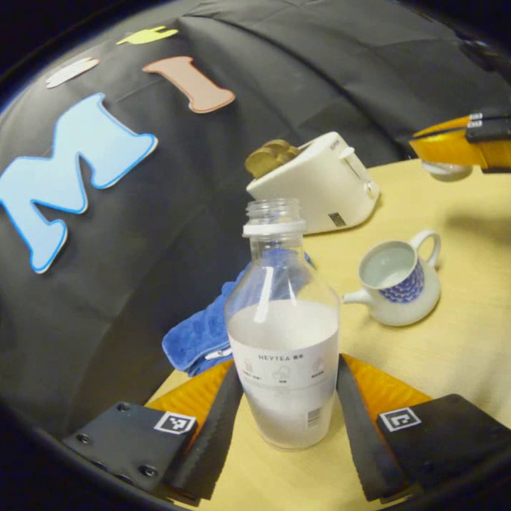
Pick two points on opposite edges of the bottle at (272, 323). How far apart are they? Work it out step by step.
True size ≈ 5.3 cm
Edges: (226, 322), (339, 325)
Apparent size = sqrt((339 - 226)^2 + (325 - 322)^2) = 113 px
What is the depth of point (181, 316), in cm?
42.1
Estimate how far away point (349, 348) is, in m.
0.234
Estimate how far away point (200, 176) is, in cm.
41.2
